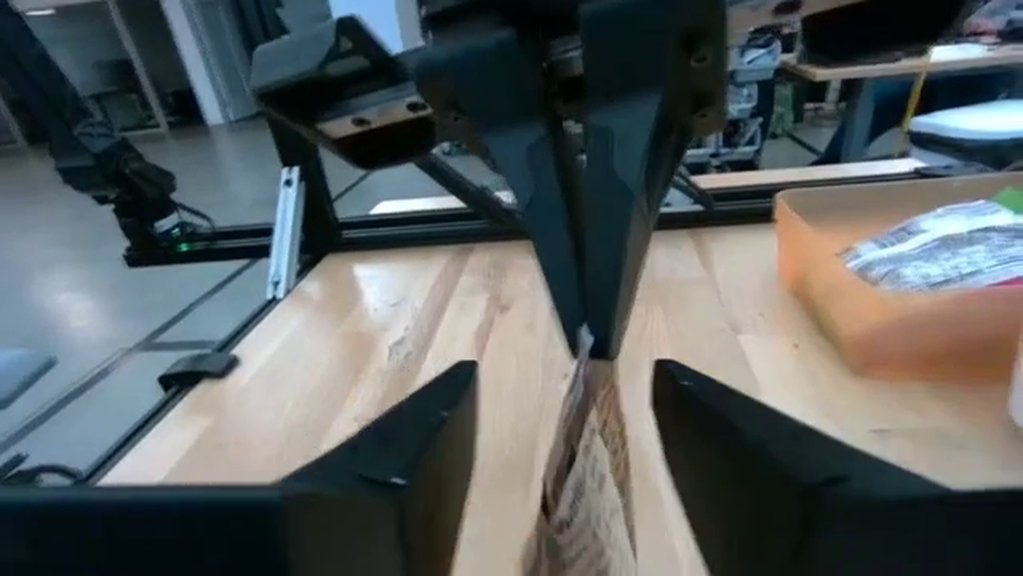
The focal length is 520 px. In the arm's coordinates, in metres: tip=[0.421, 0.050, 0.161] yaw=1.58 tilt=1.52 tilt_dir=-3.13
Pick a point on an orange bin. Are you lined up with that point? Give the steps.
Orange bin: pixel (903, 335)
Where the gripper would land if lowered vertically: (564, 384)
Gap right in the picture ≈ 0.208 m
Gap up in the picture ≈ 0.174 m
Picture right, in the arm's axes = (cos(yaw), sin(yaw)) = (cos(1.58), sin(1.58)) = (-0.009, 1.000)
Picture up, in the arm's axes = (-sin(yaw), cos(yaw)) = (-1.000, -0.009)
Move = gap right · picture right + gap up · picture up = 0.208 · (-0.009, 1.000) + 0.174 · (-1.000, -0.009) = (-0.176, 0.206) m
New position = tip + move = (0.421, 0.050) + (-0.176, 0.206) = (0.245, 0.256) m
Distance to move = √((-0.176)² + 0.206²) = 0.271 m
Lined up (within 0.02 m)? 0.271 ≥ 0.02, so no
